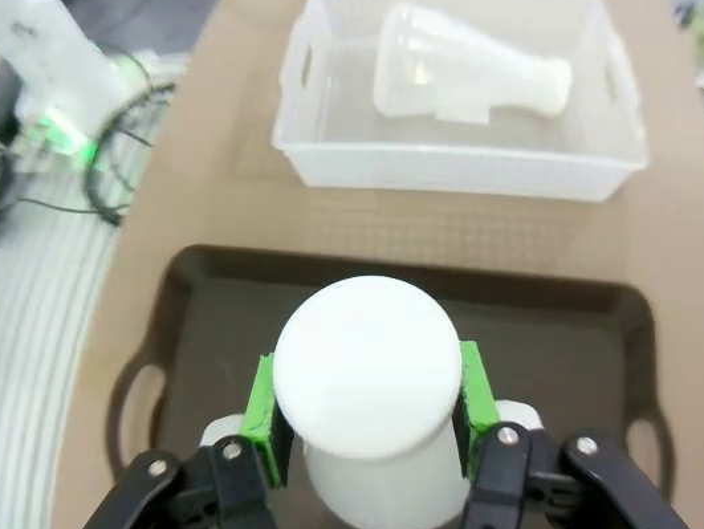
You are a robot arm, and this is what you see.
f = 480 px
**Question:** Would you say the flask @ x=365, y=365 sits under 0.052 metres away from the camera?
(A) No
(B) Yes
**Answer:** (A)

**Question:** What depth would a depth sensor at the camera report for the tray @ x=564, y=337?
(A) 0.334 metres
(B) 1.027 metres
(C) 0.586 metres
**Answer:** (A)

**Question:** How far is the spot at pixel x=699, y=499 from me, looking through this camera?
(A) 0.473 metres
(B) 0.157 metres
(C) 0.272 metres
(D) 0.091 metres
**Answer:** (C)

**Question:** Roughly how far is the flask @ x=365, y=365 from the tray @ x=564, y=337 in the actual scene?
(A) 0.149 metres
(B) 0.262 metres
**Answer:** (B)

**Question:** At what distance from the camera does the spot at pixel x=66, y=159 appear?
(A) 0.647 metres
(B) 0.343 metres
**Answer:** (A)

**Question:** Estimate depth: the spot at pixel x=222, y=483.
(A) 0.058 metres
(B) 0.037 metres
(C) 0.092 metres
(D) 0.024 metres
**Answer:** (C)

